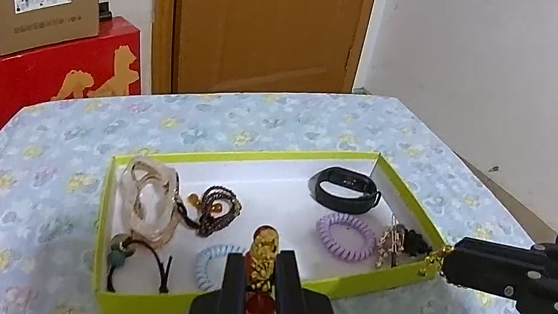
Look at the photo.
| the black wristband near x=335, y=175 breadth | 0.07 m. |
